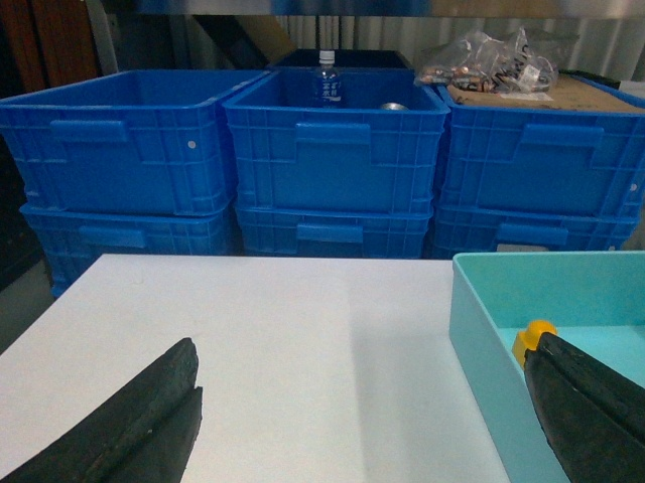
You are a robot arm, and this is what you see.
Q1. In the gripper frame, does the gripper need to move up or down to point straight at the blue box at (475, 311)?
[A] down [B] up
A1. A

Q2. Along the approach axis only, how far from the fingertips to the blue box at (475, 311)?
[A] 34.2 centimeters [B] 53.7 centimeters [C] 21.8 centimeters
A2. C

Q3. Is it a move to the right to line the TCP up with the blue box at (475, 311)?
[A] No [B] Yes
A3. B

